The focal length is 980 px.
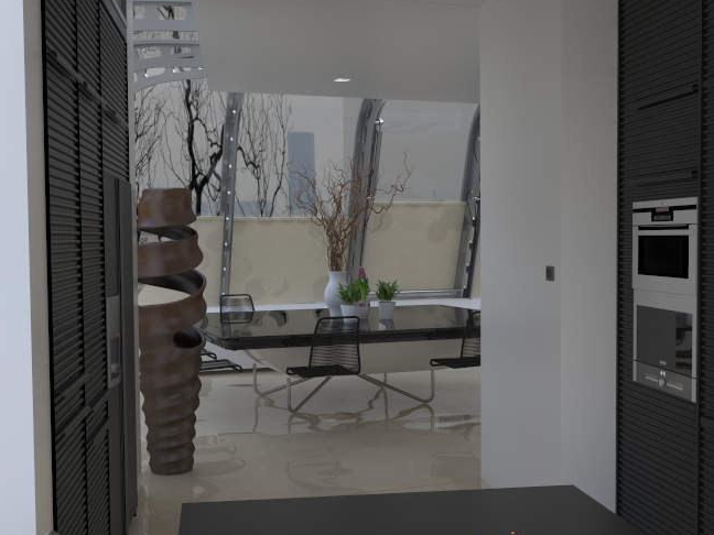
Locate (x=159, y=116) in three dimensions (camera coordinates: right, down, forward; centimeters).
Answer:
(-209, -160, 1036)

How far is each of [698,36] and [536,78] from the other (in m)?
1.17

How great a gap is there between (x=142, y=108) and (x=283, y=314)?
272 cm

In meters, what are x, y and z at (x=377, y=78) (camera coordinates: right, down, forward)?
(0.18, -1.67, 8.65)

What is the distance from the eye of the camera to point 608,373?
4607 millimetres

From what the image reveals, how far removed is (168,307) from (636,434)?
299 centimetres

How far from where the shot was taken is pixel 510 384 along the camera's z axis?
5.41m

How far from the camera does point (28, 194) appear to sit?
2.77m

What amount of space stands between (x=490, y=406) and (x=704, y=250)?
7.56ft

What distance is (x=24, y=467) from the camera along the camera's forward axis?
2785mm

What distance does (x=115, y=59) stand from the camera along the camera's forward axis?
4.80 m

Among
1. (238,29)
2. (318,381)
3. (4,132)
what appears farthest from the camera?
(318,381)

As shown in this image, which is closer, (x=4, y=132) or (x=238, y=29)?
(x=4, y=132)

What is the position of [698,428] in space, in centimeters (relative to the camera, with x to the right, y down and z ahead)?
(134, 64, 383)

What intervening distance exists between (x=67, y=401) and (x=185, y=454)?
3.00 metres

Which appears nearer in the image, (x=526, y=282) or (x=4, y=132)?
(x=4, y=132)

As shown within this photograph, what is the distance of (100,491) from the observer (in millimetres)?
4052

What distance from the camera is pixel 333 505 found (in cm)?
236

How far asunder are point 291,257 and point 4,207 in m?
8.59

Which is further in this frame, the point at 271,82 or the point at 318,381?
the point at 318,381

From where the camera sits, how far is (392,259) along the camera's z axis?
11.8m

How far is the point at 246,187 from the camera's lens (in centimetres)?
1096

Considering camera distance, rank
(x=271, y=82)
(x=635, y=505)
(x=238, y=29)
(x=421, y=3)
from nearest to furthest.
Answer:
(x=635, y=505) → (x=421, y=3) → (x=238, y=29) → (x=271, y=82)
